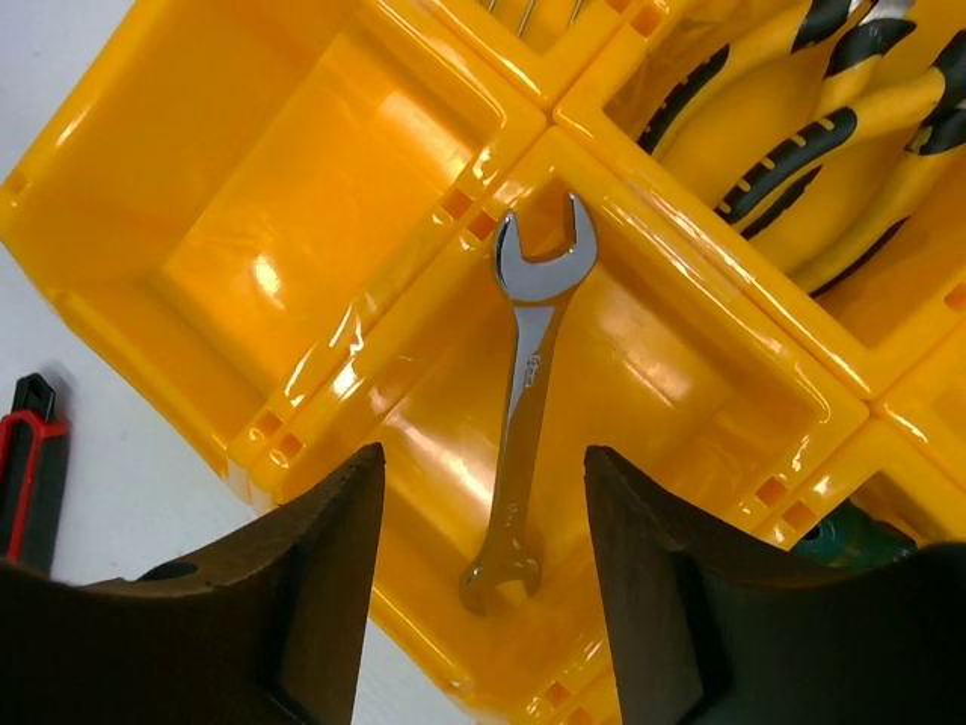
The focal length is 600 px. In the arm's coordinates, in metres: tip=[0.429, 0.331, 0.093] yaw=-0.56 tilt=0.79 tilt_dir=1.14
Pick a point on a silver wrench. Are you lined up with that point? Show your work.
Silver wrench: pixel (527, 394)
Going straight down, the gripper lands at: (503, 428)
Offset right in the image ≈ 0.008 m
Offset up in the image ≈ 0.012 m
Image right, in the arm's axes = (cos(yaw), sin(yaw)) = (cos(-0.56), sin(-0.56)) = (0.847, -0.531)
Image up, in the arm's axes = (-sin(yaw), cos(yaw)) = (0.531, 0.847)
Move = offset right × image right + offset up × image up = 0.008 × (0.847, -0.531) + 0.012 × (0.531, 0.847) = (0.013, 0.006) m
New position = tip + move = (0.429, 0.331) + (0.013, 0.006) = (0.442, 0.337) m
Length of the move = √(0.013² + 0.006²) = 0.014 m
Lined up (within 0.02 m)? 0.014 < 0.02, so yes
